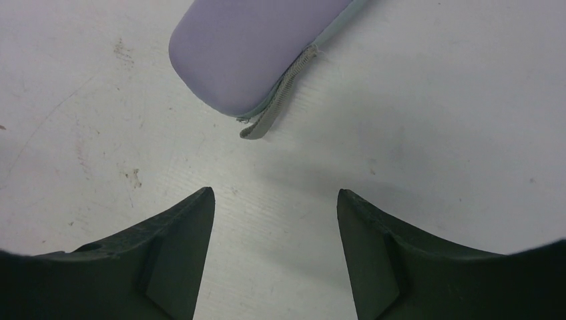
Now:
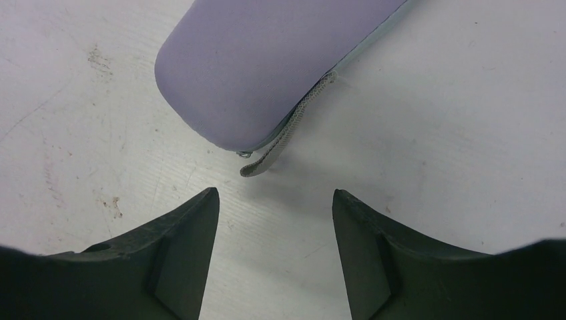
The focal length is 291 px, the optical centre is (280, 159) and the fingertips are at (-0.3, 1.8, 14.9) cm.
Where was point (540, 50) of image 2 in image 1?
[496, 25]
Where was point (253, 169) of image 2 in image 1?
[250, 131]
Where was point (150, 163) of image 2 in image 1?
[165, 137]
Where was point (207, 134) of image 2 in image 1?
[211, 102]
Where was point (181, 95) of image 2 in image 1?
[188, 66]
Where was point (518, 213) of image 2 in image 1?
[491, 171]
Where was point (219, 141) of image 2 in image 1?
[221, 107]
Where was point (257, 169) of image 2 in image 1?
[254, 130]
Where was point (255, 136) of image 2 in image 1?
[250, 102]
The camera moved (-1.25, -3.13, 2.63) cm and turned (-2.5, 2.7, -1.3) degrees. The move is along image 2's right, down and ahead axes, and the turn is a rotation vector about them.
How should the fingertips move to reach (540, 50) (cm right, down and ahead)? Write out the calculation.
Same point in image 1: (496, 25)
Lens distortion: small
With the camera's turn undone = (496, 25) rotated by (2.5, -2.7, 1.3) degrees = (483, 19)
Disparity in x = 483 - 540 = -57 px
Pixels from centre = 483 - 280 = 203 px
Depth = (focal length * move right - pixels from centre * move ahead) / disparity = (291 * (-1.25) - 203 * 2.63) / (-57) = (-363.75 - 533.89) / (-57) = -897.64 / (-57) = 15.7 cm
Right of the camera ~ 14.2 cm
Down from the camera ~ -6.0 cm
Offset = (right, down, depth) - fingertips = (14.2, -6.0, 15.7) - (-0.3, 1.8, 14.9) = (14.5, -7.8, 0.8) cm
If I closed now, would that point be between the fingertips? no
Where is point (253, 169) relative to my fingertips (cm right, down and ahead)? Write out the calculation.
Same point in image 1: (250, 131)
Lens distortion: small
With the camera's turn undone = (250, 131) rotated by (2.5, -2.7, 1.3) degrees = (237, 117)
Disparity in y = 117 - 169 = -52 px
Pixels from centre = 117 - 159 = -42 px
Depth = (focal length * move down - pixels from centre * move ahead) / disparity = (291 * (-3.13) - (-42) * 2.63) / (-52) = (-910.83 - (-110.46)) / (-52) = -800.37 / (-52) = 15.4 cm
Right of the camera = (x - centre x) * depth / focal length = (253 - 280) * 15.4 / 291 = -1.4 cm
Down from the camera = (y - centre y) * depth / focal length = (169 - 159) * 15.4 / 291 = 0.5 cm
Offset = (right, down, depth) - fingertips = (-1.4, 0.5, 15.4) - (-0.3, 1.8, 14.9) = (-1.1, -1.3, 0.5) cm
If I closed now, would that point be between the fingertips? maybe
